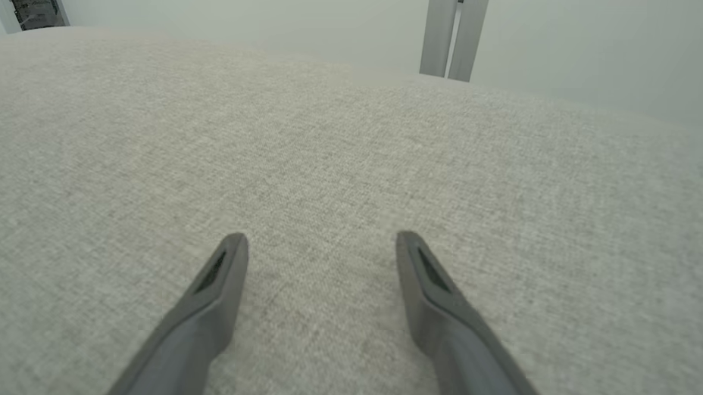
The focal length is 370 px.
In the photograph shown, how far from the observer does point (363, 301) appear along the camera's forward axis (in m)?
0.10

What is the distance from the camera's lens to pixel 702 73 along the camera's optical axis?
0.46 meters

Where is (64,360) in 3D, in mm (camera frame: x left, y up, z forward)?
(72, -41, 84)

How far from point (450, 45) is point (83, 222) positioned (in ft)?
1.79

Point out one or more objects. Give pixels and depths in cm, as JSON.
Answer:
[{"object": "metal post", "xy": [448, 10], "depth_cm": 53.6}]

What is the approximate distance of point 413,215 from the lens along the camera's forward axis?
13.1 cm

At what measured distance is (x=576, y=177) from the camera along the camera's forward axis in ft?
0.52

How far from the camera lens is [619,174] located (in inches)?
6.41

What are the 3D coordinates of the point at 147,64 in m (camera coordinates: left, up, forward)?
(0.145, 0.095, 0.255)

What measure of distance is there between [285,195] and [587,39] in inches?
19.74

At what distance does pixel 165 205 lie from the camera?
12.9cm

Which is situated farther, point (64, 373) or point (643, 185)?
point (643, 185)

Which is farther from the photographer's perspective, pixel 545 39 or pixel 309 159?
pixel 545 39

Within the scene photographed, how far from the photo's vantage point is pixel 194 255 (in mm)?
112

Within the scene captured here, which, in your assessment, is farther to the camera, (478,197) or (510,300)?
(478,197)

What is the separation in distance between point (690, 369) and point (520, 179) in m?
0.08

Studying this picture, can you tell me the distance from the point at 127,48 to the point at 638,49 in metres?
0.55

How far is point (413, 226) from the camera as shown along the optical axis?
0.13 metres
